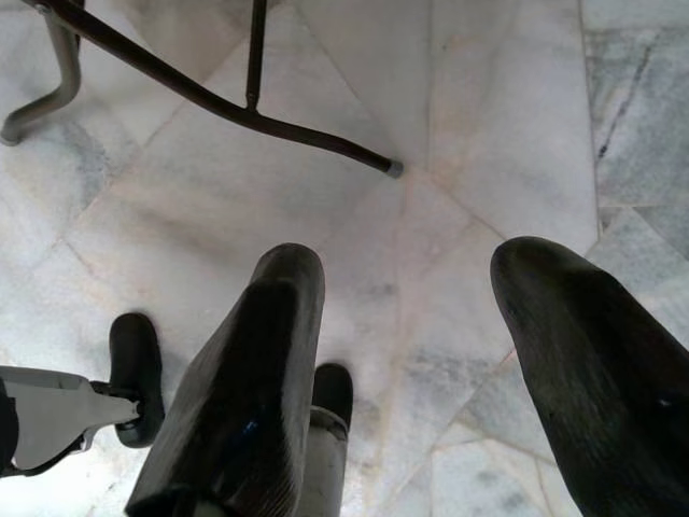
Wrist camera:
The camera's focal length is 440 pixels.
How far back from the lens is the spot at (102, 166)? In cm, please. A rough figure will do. 68 cm
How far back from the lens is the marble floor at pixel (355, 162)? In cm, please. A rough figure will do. 67 cm
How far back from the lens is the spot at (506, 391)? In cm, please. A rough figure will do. 63 cm
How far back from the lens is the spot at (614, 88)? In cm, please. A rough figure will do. 68 cm
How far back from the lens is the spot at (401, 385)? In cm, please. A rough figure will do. 63 cm
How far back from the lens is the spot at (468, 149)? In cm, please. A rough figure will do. 67 cm
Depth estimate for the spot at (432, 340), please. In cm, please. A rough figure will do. 64 cm
